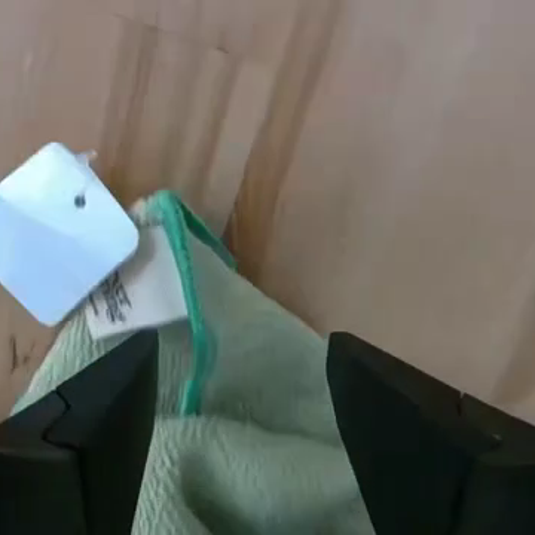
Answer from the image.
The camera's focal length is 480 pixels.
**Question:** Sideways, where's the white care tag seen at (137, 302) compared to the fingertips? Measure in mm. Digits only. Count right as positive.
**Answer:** -28

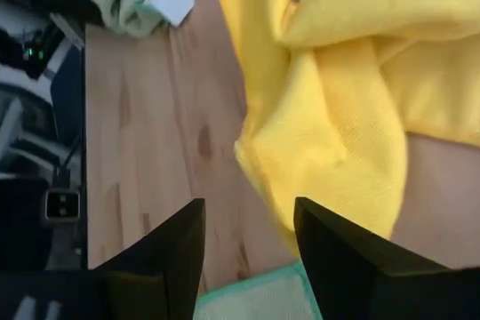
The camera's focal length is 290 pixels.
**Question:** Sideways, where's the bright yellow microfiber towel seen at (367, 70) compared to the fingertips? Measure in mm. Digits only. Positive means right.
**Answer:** 73

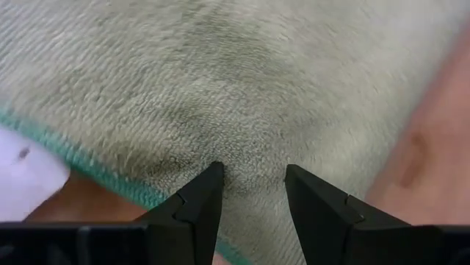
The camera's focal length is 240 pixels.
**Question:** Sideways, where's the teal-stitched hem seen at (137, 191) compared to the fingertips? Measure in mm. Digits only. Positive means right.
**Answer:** -50

